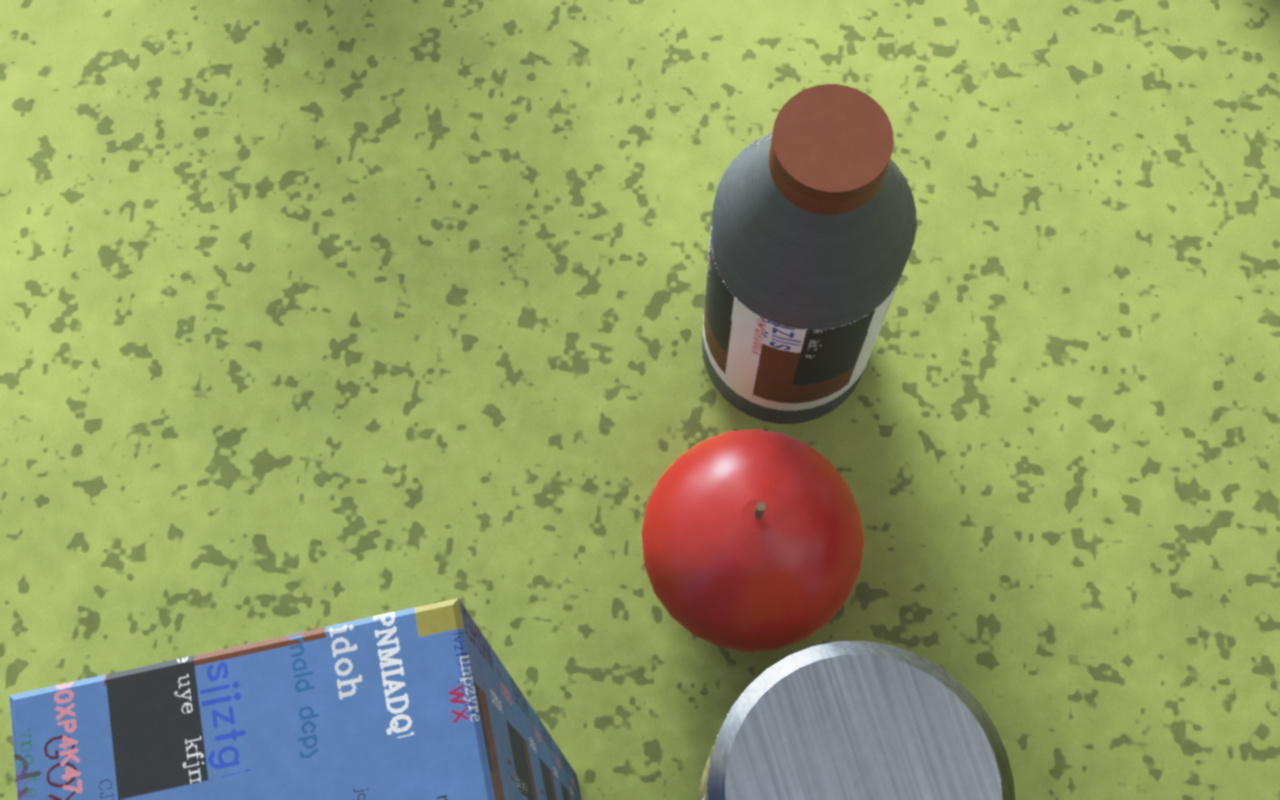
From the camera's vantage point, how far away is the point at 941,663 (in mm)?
470

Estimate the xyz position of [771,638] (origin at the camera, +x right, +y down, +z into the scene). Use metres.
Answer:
(0.038, 0.070, 0.433)

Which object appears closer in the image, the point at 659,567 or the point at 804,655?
the point at 804,655

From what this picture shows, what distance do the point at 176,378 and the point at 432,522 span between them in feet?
0.337

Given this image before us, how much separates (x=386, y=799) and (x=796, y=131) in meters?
0.232

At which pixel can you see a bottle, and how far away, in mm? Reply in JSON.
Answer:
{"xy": [805, 256], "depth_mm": 387}

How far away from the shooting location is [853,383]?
0.485 m

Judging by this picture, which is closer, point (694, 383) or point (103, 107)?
point (694, 383)

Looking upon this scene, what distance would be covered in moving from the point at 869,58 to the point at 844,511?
192 millimetres

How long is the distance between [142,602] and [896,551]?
245mm

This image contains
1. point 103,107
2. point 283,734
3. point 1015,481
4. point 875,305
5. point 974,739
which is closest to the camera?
point 283,734

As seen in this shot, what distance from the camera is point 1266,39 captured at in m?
0.541

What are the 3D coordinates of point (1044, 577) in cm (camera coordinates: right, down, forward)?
(13.1, 5.7, 47.9)

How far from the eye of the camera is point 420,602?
478 millimetres

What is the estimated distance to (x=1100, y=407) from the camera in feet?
1.630

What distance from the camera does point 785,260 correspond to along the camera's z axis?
1.279 feet

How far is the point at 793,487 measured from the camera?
16.80 inches

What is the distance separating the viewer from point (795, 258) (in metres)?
0.388
